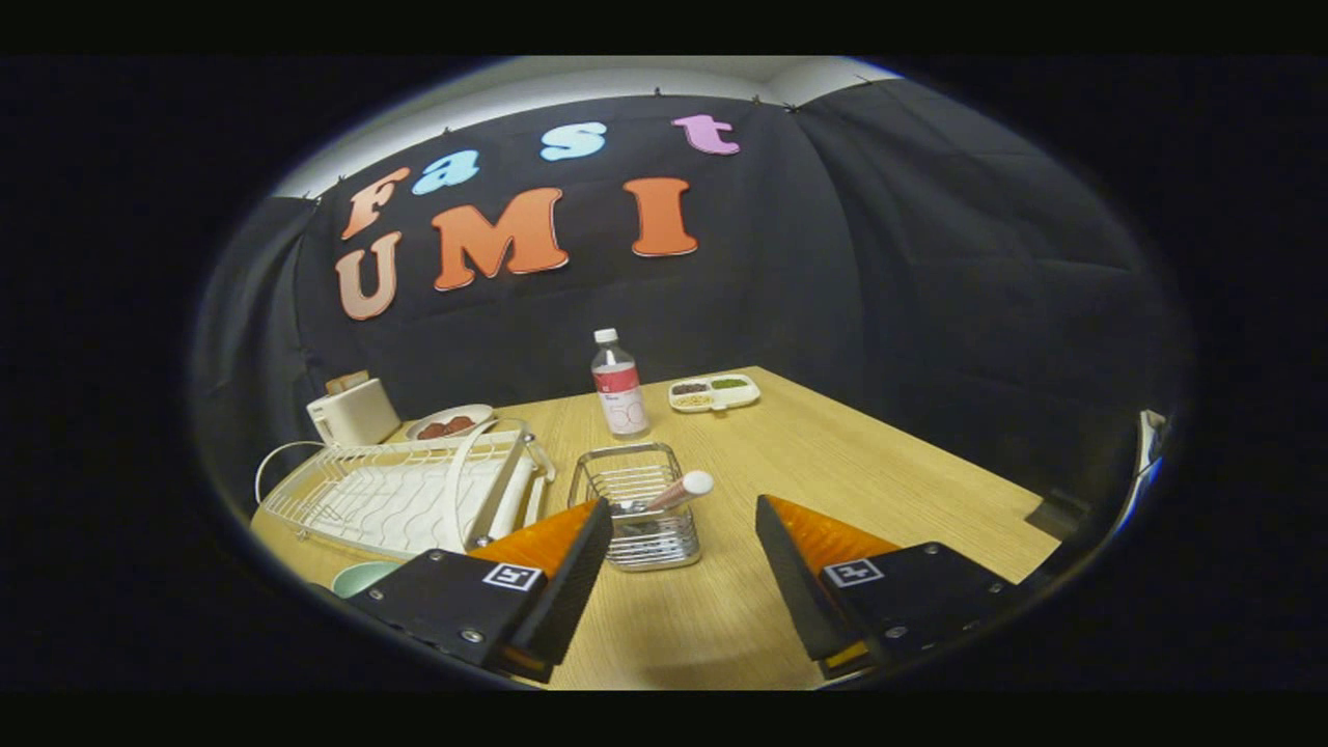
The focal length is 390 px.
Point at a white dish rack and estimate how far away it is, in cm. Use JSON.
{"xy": [403, 499], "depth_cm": 38.6}
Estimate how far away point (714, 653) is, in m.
0.18
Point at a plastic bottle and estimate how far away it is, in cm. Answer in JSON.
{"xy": [615, 364], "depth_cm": 51.2}
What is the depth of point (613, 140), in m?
0.60
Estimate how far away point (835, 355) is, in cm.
81.0
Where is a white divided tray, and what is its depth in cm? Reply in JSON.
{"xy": [717, 397], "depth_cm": 57.3}
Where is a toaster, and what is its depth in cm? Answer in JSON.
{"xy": [353, 416], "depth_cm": 56.5}
